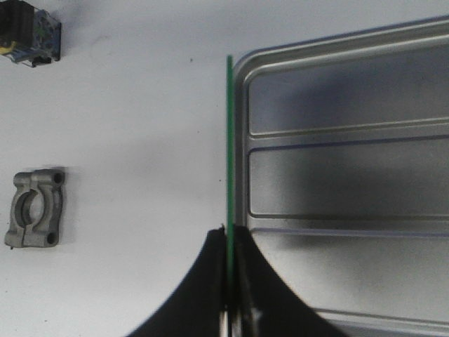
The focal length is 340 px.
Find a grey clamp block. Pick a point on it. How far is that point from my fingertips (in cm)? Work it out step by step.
Where the fingertips would meet: at (231, 255), depth ≈ 11.7 cm
Grey clamp block: at (34, 208), depth ≈ 25.2 cm
Ahead = object depth - fingertip depth = 25.2 - 11.7 = 13.5 cm
Right of the fingertips ≈ -13.9 cm
Down from the fingertips ≈ 0.3 cm
Distance = √(ahead² + right² + down²) = √(13.5² + (-13.9)² + 0.3²) = 19.4 cm
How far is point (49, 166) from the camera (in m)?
0.257
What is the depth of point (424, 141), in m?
0.167
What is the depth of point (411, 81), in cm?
17.3
